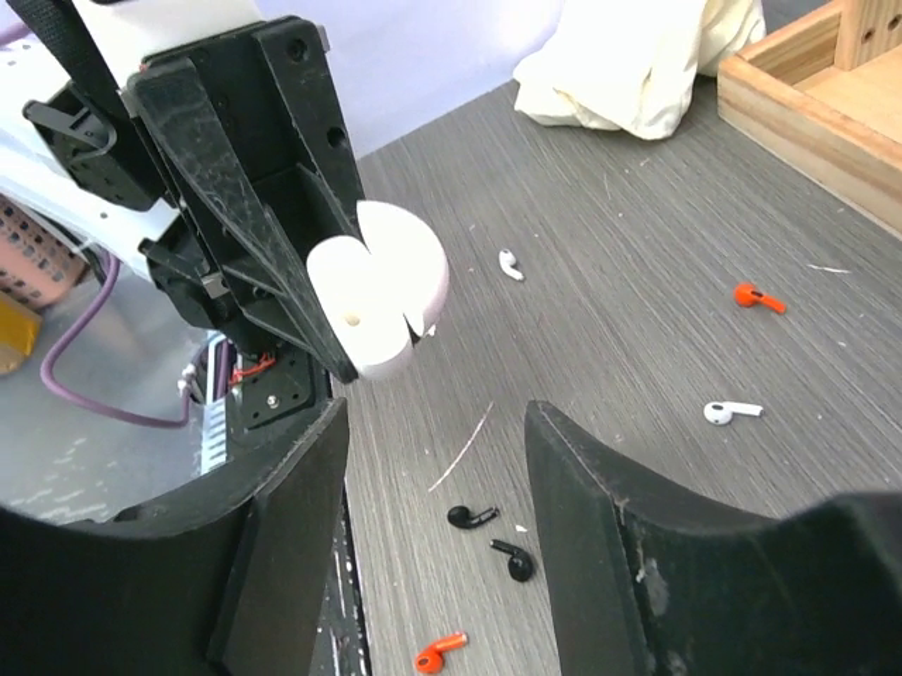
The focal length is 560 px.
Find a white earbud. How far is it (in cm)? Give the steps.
Pixel: (719, 411)
Edge pixels: (705, 413), (761, 413)
Span in the image = 761 - 705 = 56 px
True span: about 3.3 cm
Distance = focal length * true span / span in the image = 560 * 3.3 / 56 = 33.0 cm
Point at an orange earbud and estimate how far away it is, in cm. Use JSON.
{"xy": [747, 295], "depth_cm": 36.9}
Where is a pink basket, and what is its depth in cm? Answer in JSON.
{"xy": [38, 271], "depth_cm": 72.2}
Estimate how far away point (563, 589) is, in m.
0.10
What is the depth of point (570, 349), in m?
0.41
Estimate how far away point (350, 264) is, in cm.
17.1
